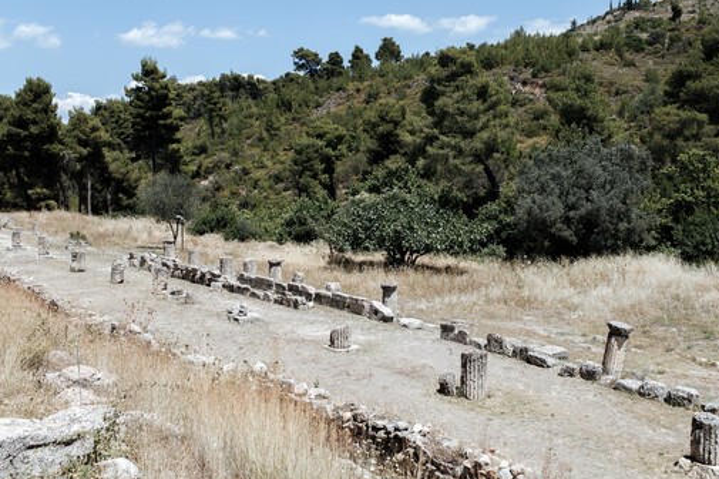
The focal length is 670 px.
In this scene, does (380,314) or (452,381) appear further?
(380,314)

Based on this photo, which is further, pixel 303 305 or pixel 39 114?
pixel 39 114

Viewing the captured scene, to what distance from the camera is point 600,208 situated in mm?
24718

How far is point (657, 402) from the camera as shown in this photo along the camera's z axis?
1056 centimetres

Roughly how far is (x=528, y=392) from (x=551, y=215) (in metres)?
15.3

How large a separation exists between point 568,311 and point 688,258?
8556 millimetres

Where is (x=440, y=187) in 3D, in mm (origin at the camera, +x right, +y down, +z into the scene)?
(4405, -2821, 36122)

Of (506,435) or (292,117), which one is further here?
(292,117)

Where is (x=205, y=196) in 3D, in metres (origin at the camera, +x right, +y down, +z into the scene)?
(-12.09, -3.43, 53.05)

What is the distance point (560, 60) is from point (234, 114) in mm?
37270

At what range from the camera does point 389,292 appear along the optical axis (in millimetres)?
17503

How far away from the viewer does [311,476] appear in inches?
210

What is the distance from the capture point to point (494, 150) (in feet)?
110

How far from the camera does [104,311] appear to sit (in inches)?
665

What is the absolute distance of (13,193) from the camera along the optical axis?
47666mm

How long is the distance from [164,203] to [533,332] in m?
21.4

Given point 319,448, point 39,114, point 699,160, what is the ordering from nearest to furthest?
point 319,448
point 699,160
point 39,114

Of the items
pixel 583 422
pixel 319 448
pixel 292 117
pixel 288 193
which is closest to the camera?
pixel 319 448

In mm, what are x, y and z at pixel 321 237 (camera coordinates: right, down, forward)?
(-1941, -112, 33991)

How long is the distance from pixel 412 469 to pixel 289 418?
1.75 m

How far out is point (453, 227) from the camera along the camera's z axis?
80.0 ft

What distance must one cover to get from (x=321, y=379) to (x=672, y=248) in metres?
18.7

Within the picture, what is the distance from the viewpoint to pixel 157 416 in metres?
6.93
